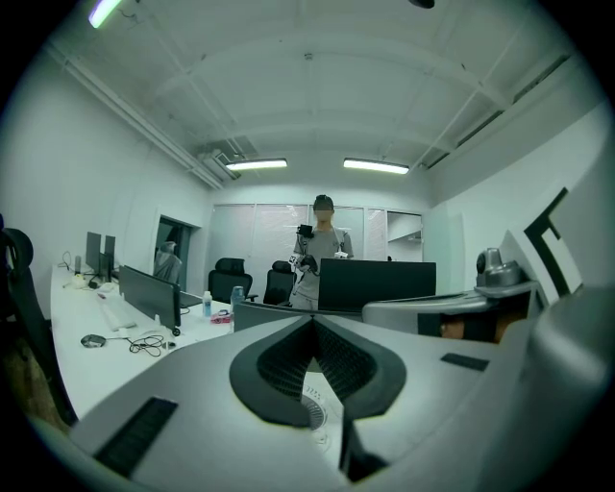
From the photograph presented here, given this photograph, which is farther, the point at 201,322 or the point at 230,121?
the point at 230,121

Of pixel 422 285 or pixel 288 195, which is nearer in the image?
pixel 422 285

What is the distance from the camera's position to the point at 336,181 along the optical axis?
9.631ft

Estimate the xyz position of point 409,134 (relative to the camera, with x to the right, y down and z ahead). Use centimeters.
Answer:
(179.0, -197.8, 190.5)

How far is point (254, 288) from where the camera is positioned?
281.3cm

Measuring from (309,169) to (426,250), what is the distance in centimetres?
307.0

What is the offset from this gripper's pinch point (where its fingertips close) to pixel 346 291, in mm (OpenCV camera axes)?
(163, 164, 531)

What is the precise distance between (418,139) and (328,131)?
5.553 ft

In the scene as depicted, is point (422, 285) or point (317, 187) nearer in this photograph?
point (422, 285)

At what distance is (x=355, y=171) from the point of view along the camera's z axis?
9.614 ft

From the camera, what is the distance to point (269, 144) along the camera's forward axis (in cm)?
275.8

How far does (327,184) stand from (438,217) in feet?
7.72

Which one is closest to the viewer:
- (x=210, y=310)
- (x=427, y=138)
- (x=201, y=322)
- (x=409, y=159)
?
(x=201, y=322)

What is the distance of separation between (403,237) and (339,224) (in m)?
1.41

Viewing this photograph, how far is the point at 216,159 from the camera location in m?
2.35

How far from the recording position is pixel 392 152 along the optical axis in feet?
8.58

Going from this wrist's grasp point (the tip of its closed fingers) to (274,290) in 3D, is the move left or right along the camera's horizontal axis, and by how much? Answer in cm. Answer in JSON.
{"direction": "left", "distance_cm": 52.4}

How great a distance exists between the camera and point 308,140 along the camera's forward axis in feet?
8.69

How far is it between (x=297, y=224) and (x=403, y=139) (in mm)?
2777

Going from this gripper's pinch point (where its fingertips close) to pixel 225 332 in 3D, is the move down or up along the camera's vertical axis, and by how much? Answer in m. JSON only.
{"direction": "down", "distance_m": 0.439}

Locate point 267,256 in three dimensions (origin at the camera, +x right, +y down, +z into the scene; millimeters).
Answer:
(-846, 232, 2869)

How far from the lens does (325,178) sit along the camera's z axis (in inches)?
116.47

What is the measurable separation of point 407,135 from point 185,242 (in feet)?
16.76

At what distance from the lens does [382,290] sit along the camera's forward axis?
626 millimetres

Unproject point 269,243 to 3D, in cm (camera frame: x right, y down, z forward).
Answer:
(-81.2, -2.2, 289.4)

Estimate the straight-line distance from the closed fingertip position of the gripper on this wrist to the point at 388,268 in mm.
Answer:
645

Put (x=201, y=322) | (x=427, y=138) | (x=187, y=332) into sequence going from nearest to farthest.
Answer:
(x=187, y=332) → (x=201, y=322) → (x=427, y=138)
